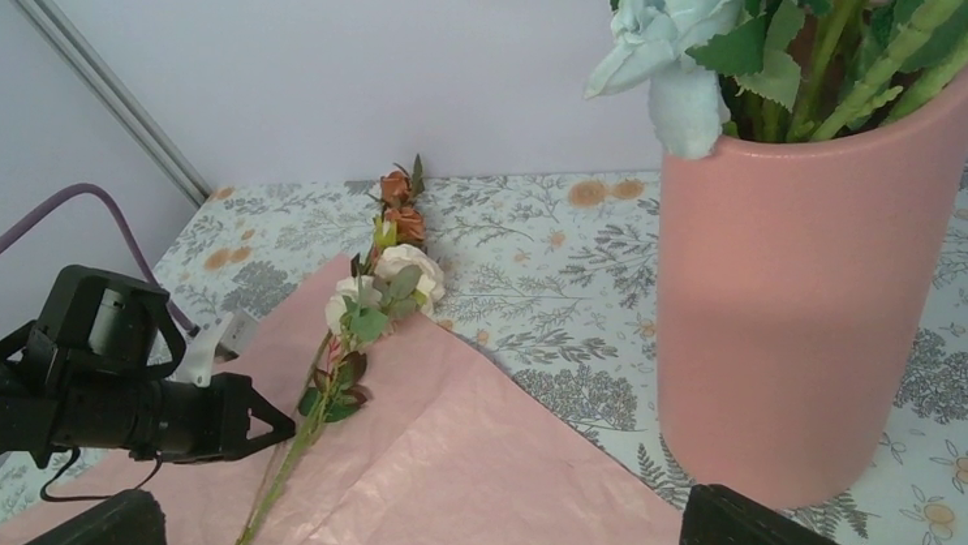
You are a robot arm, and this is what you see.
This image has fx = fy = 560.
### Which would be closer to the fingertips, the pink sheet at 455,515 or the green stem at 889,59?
green stem

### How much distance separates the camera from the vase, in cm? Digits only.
18.6

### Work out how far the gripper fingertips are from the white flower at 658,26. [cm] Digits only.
14.7

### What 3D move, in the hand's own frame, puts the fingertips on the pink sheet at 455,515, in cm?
right by 2.0, down by 24.8, forward by 25.0

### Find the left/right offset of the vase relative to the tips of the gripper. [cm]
right by 12.5

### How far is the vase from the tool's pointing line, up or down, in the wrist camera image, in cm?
up by 2.0

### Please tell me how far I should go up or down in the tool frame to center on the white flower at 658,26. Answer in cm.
up by 7.9

